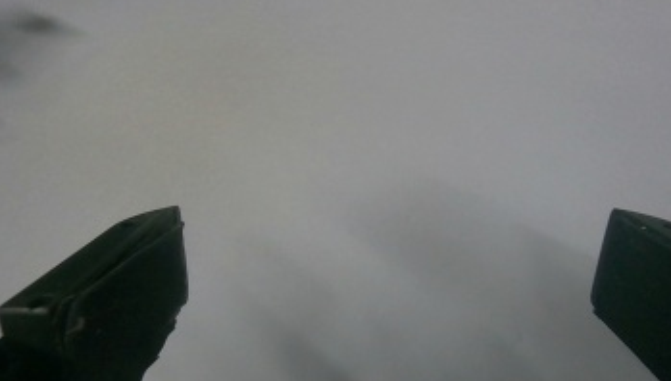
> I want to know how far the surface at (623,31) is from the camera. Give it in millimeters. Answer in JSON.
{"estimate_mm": 191}
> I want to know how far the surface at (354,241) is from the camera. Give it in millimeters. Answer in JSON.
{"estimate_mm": 154}
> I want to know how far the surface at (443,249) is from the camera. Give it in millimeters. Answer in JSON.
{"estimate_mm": 144}
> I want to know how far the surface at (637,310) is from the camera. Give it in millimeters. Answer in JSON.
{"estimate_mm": 76}
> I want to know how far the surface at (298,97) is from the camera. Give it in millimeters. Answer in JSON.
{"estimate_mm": 214}
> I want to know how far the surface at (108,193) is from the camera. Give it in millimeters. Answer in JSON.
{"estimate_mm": 201}
